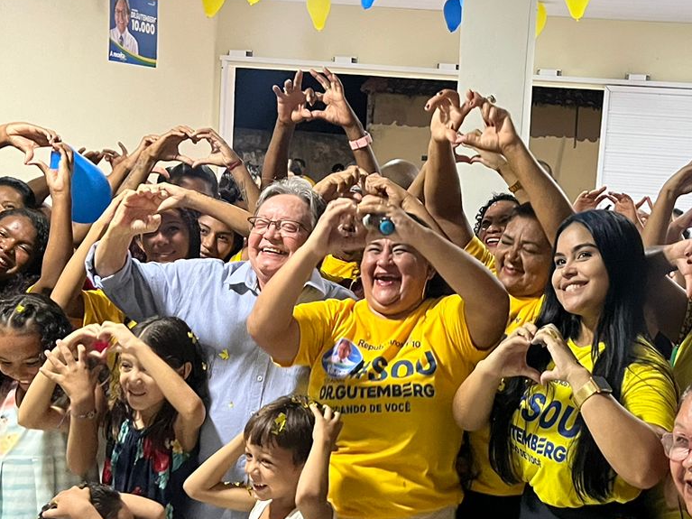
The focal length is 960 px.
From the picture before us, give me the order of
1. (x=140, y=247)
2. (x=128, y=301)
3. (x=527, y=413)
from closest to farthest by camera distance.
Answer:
(x=527, y=413)
(x=128, y=301)
(x=140, y=247)

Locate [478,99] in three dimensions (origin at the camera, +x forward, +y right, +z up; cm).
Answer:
(248, 35, 41)

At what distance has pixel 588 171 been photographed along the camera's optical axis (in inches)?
335

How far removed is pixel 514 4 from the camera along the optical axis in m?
3.87

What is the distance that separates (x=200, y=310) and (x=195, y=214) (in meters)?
0.88

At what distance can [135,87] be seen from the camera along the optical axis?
816 cm

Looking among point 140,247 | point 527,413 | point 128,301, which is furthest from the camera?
point 140,247

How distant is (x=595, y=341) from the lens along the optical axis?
6.41 ft

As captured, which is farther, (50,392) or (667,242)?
(667,242)

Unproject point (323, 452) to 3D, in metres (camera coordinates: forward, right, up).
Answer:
(1.91, -0.04, -0.38)

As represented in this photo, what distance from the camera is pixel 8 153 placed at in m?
6.89

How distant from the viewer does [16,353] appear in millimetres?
2317

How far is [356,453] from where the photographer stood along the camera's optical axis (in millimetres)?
2096

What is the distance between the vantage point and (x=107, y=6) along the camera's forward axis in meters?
7.80

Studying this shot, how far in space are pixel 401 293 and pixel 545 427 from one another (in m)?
0.45

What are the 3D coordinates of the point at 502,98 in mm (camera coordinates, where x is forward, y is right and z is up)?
(3909, 645, 659)

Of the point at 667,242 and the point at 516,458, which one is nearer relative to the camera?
the point at 516,458

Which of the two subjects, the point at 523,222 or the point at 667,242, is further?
the point at 667,242

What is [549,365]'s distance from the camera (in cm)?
210

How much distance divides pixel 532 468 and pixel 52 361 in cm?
103

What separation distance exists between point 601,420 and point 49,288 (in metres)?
1.59

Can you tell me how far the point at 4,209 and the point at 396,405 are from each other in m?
1.57

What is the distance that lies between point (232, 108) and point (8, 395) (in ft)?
23.3
